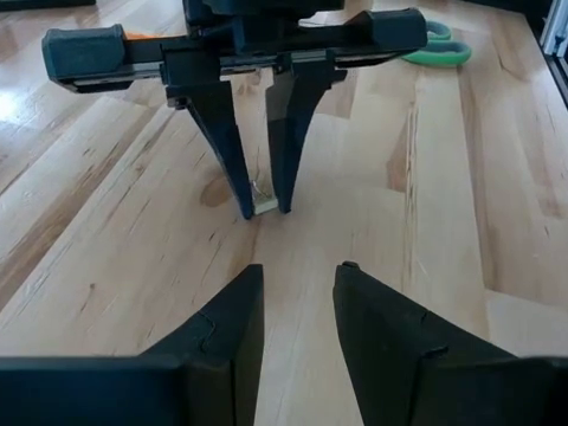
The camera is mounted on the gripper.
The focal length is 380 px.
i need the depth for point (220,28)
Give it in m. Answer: The depth is 0.168 meters.
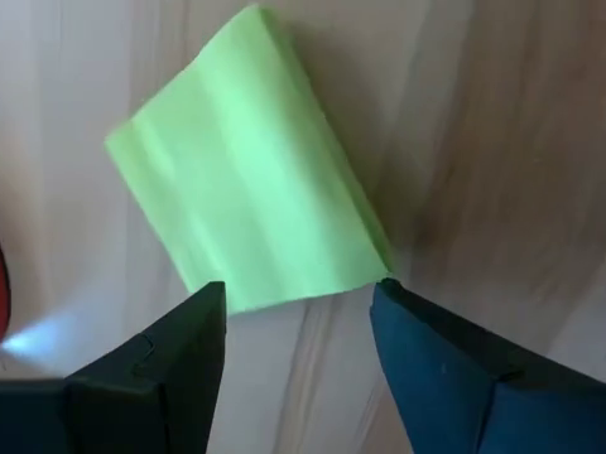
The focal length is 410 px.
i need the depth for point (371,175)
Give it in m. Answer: The depth is 0.112 meters.
